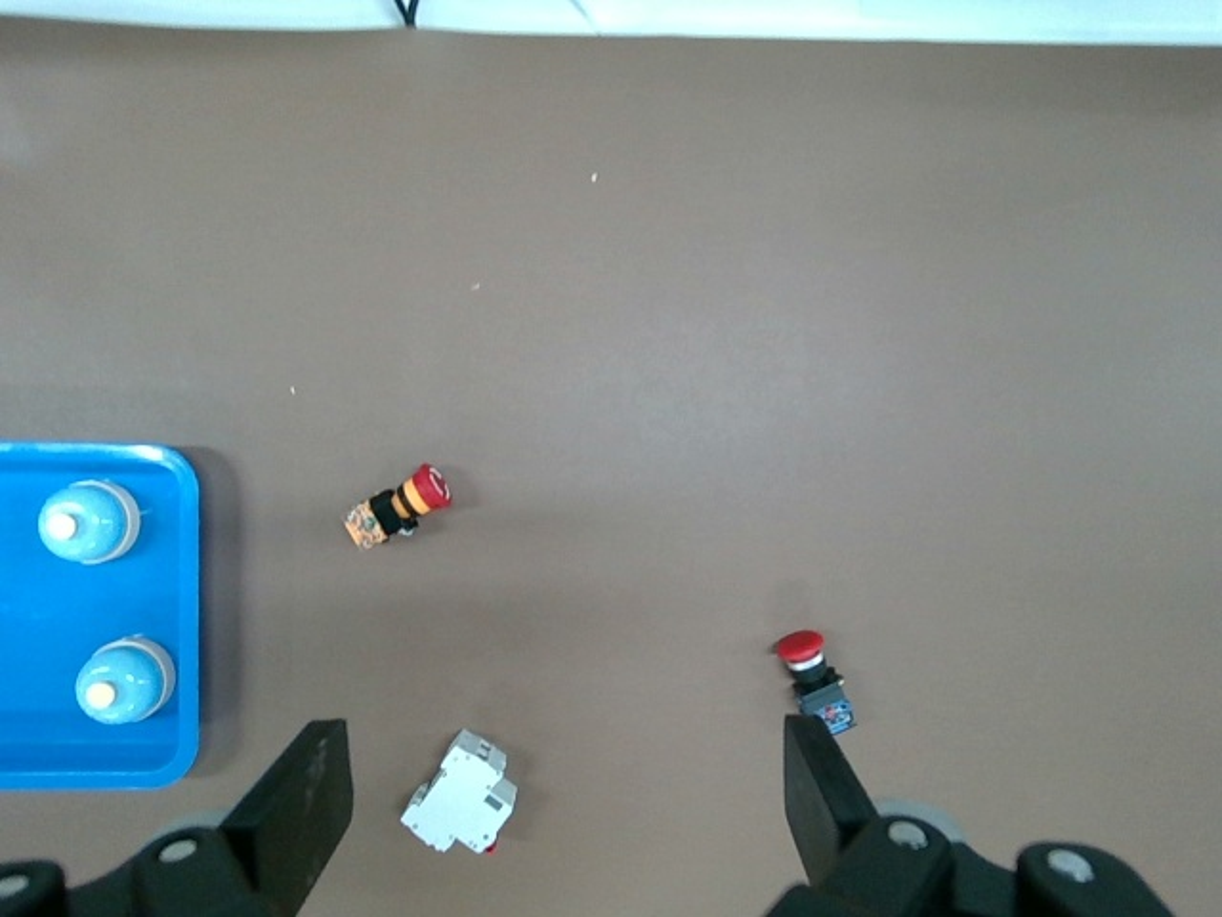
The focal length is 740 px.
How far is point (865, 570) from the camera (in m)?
0.601
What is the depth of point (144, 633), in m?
0.587
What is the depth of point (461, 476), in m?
0.591
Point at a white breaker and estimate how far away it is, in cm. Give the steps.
Location: (464, 803)
Edge pixels: (433, 777), (503, 821)
Apparent size = √((503 - 433)² + (821 - 777)²) = 83 px
Real size ≈ 6.3 cm
Depth = focal length × real size / apparent size = 740 × 6.3 / 83 = 56.2 cm
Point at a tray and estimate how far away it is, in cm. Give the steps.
Location: (62, 606)
Edge pixels: (100, 446), (100, 788)
Apparent size = 788 - 446 = 342 px
Real size ≈ 26.2 cm
Depth = focal length × real size / apparent size = 740 × 26.2 / 342 = 56.7 cm
